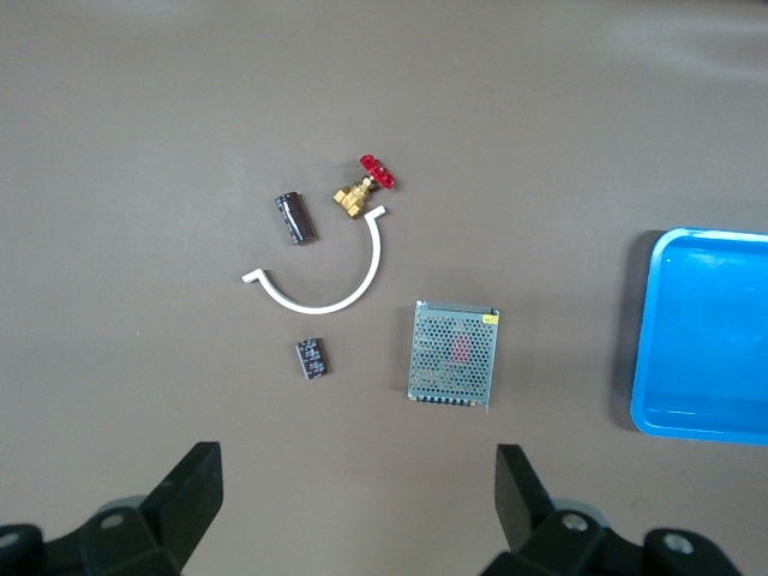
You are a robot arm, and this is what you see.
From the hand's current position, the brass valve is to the left.
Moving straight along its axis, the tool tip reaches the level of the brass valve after 420mm.
